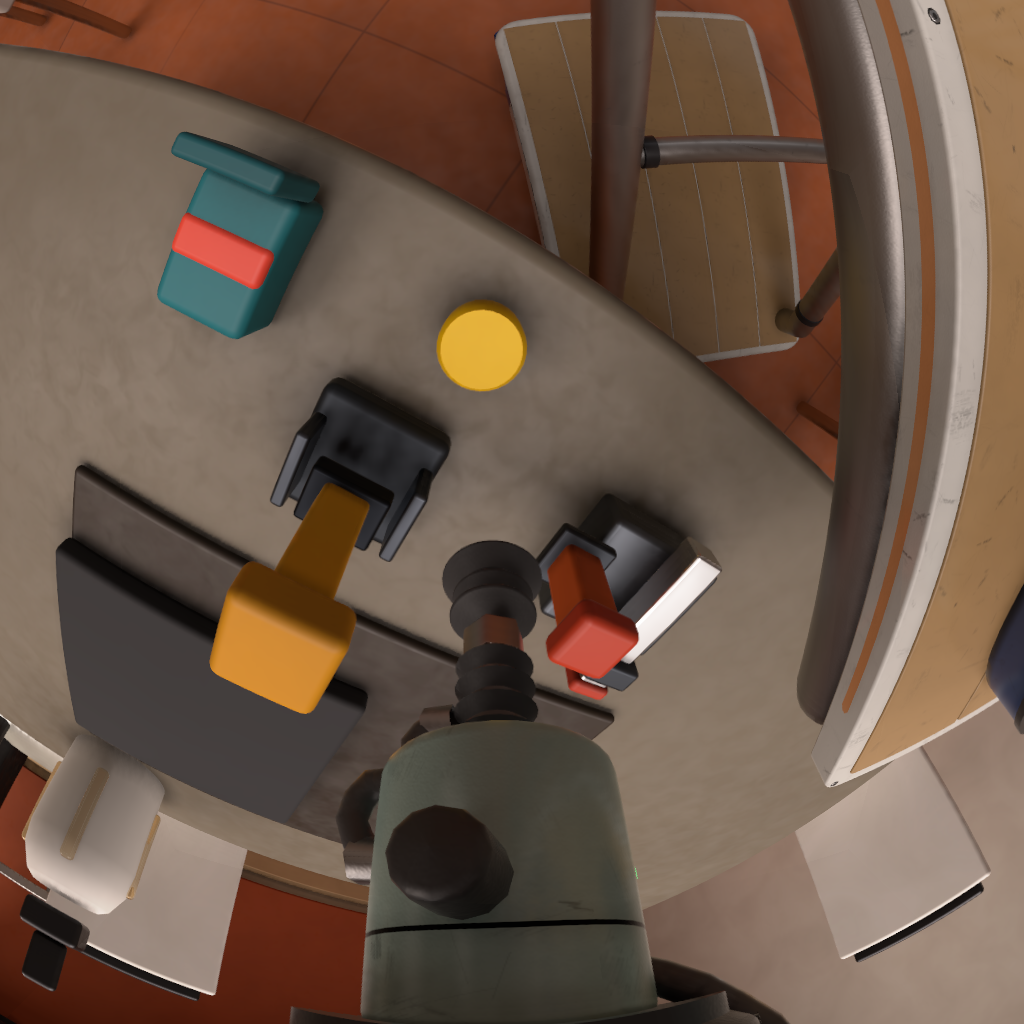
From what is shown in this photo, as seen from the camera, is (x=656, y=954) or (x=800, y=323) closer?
(x=800, y=323)

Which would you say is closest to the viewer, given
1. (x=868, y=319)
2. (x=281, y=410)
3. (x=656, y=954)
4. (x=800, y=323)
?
(x=868, y=319)

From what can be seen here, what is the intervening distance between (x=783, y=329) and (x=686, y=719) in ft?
2.532

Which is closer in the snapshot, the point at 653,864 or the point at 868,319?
the point at 868,319

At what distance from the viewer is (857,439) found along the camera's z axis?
0.525 feet

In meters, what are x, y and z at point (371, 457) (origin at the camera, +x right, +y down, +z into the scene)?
(-0.094, -0.036, 0.323)

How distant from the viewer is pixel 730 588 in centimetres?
43.2

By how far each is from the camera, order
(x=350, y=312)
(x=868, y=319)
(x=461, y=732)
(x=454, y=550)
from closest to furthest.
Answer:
(x=461, y=732), (x=868, y=319), (x=350, y=312), (x=454, y=550)

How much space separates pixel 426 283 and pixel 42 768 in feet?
12.300

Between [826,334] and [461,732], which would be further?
[826,334]

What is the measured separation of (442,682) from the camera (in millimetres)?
454

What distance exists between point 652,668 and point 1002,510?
39.3cm

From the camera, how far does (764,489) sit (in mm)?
381

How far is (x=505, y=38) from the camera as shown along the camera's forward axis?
596mm

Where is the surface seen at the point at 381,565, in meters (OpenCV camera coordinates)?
(-0.108, 0.044, 0.400)

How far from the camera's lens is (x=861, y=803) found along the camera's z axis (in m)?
1.106

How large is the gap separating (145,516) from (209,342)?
16.8 cm

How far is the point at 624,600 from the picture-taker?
14.64 inches

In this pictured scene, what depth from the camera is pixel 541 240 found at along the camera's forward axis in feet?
2.788

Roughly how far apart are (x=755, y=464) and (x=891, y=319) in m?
0.254

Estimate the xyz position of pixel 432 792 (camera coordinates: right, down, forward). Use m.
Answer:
(-0.011, 0.037, 0.058)

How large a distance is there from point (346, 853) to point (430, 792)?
0.084 feet

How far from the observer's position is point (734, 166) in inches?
28.31
